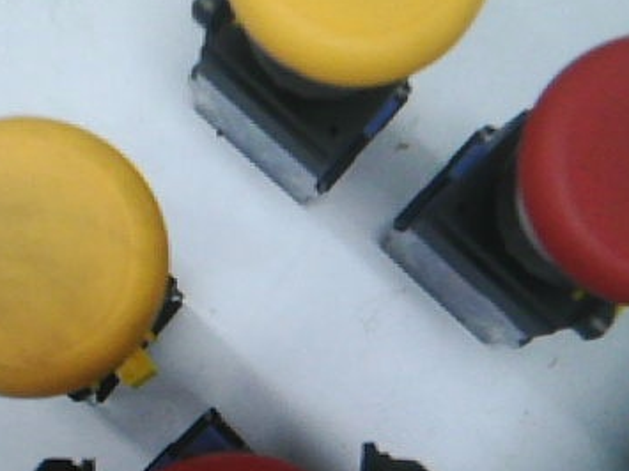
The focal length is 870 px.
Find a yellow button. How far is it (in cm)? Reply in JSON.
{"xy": [27, 247], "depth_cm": 11.4}
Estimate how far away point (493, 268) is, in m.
0.157
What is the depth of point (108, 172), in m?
0.117
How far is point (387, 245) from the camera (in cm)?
18.9
